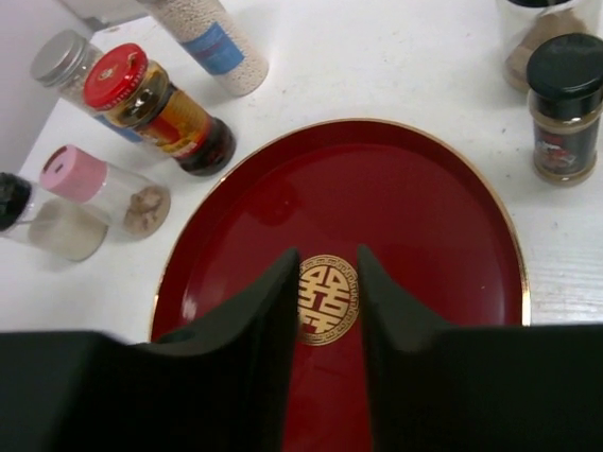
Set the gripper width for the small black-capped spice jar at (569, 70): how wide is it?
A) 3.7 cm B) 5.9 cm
A)
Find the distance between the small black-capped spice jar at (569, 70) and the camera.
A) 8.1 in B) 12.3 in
A)
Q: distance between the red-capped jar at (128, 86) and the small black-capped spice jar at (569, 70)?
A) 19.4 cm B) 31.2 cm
B)
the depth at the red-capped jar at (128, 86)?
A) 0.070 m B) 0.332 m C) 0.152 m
B)
